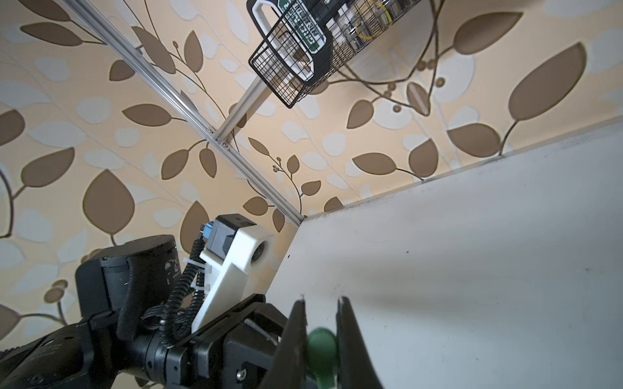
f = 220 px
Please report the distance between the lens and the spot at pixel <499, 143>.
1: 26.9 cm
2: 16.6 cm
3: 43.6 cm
3
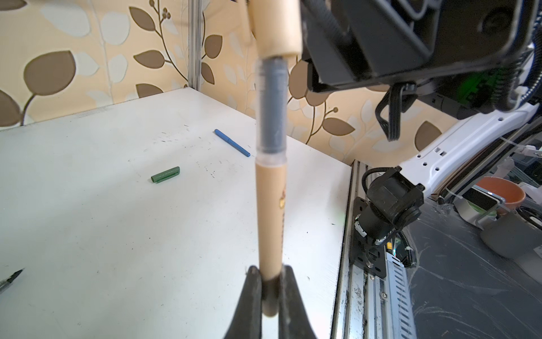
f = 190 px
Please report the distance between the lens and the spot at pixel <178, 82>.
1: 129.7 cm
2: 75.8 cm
2
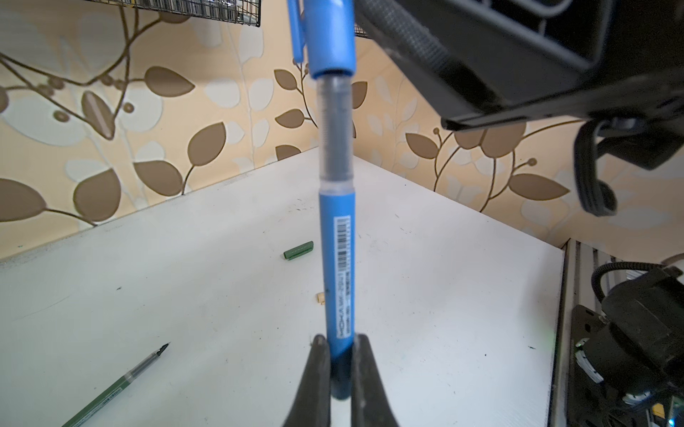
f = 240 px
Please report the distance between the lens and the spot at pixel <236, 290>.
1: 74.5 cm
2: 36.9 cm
2
